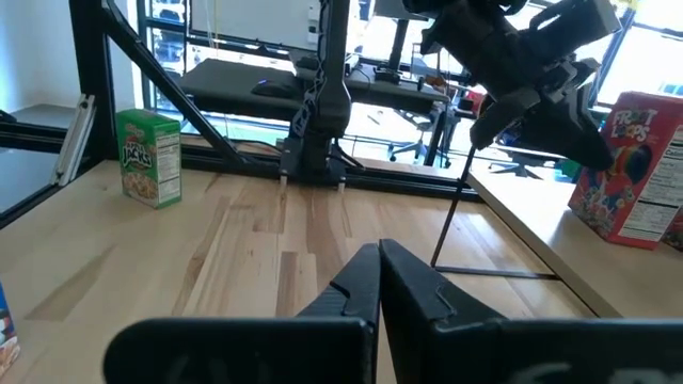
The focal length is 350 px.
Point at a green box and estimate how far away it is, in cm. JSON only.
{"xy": [149, 158], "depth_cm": 45.5}
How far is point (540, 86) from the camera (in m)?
0.30
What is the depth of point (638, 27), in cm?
372.2
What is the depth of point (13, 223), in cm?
40.4
